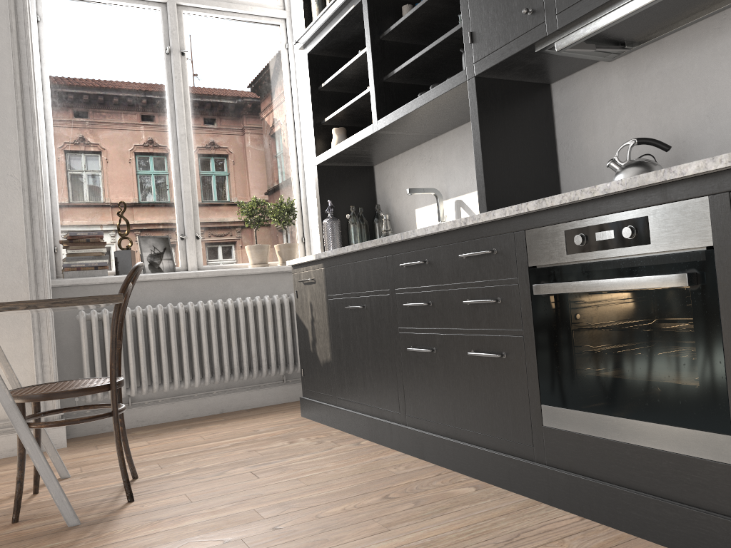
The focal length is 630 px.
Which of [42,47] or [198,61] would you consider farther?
[198,61]

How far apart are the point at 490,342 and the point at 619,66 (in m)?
1.16

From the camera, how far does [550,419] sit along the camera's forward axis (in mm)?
1976

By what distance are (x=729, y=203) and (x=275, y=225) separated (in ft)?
11.4

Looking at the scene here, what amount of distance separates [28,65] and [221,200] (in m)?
1.46

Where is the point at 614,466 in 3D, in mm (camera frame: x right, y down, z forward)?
(692, 520, 1761)

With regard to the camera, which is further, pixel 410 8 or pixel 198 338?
pixel 198 338

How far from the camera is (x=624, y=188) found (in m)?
1.63

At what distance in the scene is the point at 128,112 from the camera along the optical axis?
4.29m

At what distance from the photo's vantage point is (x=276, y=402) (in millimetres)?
4376

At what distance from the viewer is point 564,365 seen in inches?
75.0

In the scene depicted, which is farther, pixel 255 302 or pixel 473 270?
pixel 255 302

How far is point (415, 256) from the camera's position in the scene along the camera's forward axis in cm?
261

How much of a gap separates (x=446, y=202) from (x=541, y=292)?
1.58m

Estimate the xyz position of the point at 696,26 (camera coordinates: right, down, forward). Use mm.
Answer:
(1100, -841, 2105)

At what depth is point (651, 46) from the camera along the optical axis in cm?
226

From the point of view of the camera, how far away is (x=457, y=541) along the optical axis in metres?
1.76

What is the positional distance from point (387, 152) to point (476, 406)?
1.89 m

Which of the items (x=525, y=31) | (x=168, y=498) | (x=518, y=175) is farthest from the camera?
(x=518, y=175)

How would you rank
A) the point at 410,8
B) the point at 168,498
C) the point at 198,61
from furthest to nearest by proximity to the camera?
1. the point at 198,61
2. the point at 410,8
3. the point at 168,498

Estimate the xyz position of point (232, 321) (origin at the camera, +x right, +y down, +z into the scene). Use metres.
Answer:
(-0.86, 0.27, 4.10)

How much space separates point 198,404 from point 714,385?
10.9ft

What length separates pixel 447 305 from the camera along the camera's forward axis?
7.96 ft
